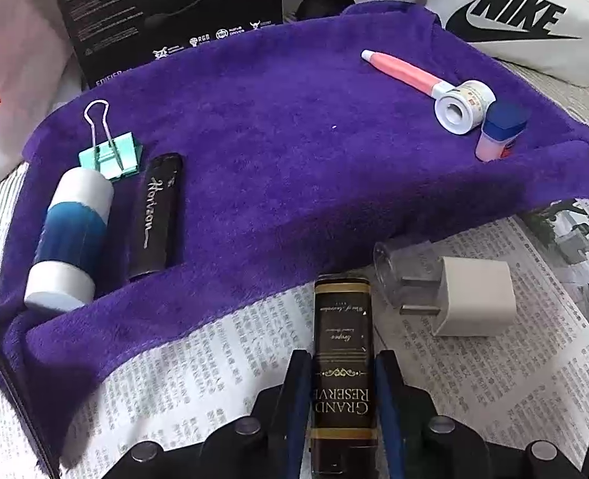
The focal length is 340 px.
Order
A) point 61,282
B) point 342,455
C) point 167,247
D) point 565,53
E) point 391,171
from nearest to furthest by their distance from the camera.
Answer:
point 342,455
point 61,282
point 167,247
point 391,171
point 565,53

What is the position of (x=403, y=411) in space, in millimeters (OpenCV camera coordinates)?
(28, 45, 78)

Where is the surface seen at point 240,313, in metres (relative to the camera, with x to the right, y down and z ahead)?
(-0.023, 0.031, 0.142)

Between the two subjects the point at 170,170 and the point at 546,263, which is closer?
the point at 546,263

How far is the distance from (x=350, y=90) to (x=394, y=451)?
0.225m

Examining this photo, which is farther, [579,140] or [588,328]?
[579,140]

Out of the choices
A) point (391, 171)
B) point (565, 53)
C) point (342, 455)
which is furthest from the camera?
point (565, 53)

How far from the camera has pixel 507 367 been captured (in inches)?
4.47

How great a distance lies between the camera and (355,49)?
0.843 ft

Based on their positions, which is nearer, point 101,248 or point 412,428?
point 412,428

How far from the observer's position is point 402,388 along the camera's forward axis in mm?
89

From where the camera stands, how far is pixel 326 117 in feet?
0.684

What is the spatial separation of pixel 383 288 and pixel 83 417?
0.150m

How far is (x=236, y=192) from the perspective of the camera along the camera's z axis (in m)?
0.177

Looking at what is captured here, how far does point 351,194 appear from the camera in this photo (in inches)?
6.63

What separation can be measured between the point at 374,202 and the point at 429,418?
0.248ft

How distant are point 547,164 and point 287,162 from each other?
0.138m

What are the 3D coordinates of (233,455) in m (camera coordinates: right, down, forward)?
(-0.015, 0.047, 0.064)

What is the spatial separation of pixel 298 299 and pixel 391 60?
0.663 feet

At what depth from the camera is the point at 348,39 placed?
0.253m

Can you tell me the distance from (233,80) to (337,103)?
0.088 m

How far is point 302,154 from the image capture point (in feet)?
0.621

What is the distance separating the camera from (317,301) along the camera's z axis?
0.130 m
